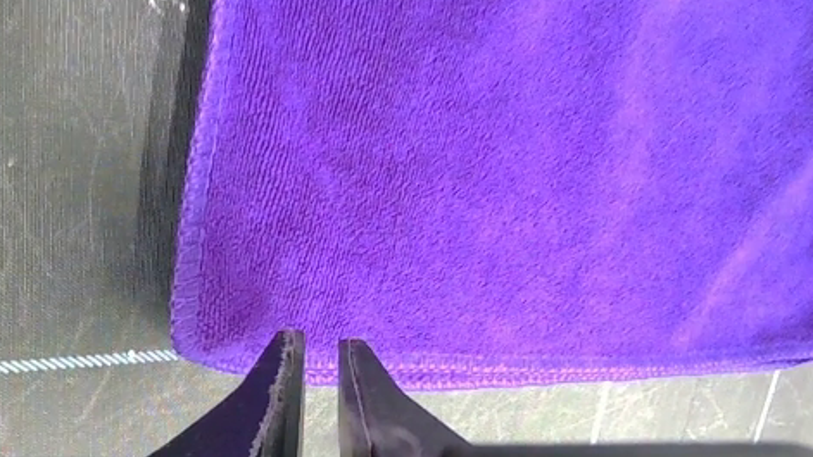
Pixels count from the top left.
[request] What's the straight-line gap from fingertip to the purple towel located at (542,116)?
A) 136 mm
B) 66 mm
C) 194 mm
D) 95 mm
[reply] D
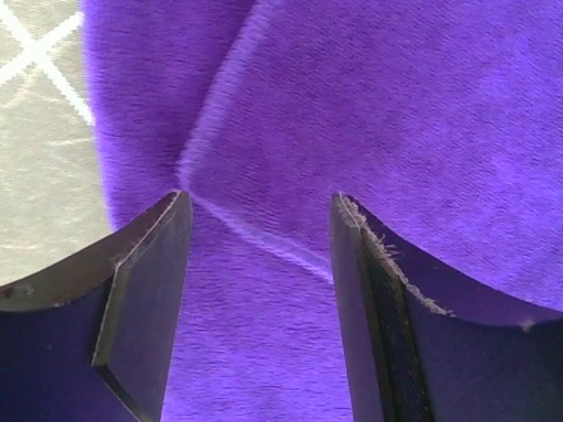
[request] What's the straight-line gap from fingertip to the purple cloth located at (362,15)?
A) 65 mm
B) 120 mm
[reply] A
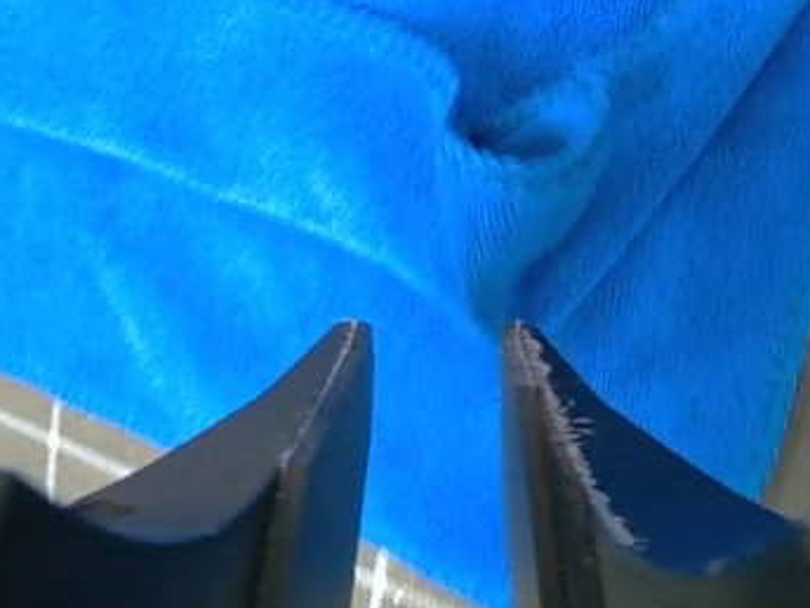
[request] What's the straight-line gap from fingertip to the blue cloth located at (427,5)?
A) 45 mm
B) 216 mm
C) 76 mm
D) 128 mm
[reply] C
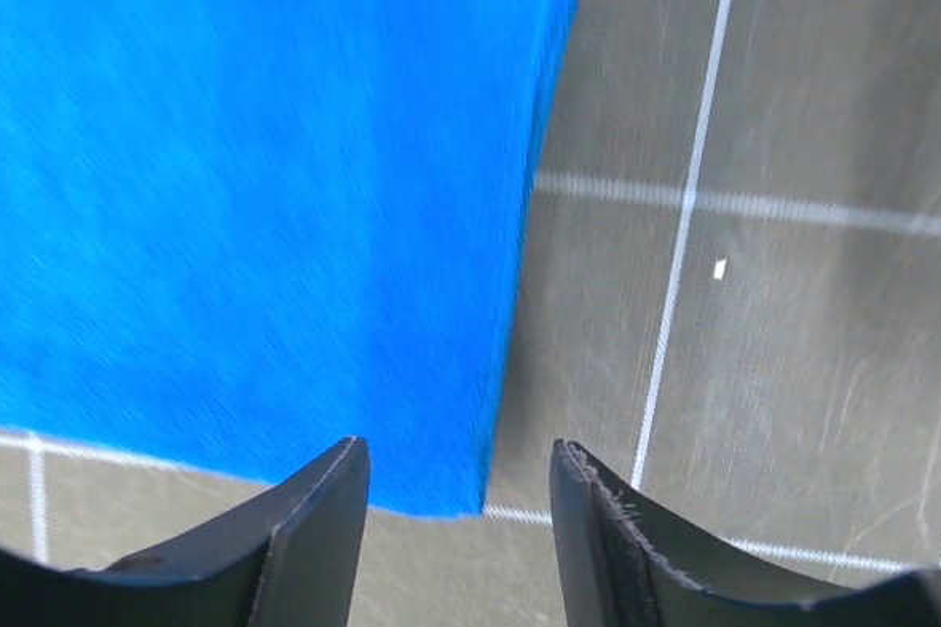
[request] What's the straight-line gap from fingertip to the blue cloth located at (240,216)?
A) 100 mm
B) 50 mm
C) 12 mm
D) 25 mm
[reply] A
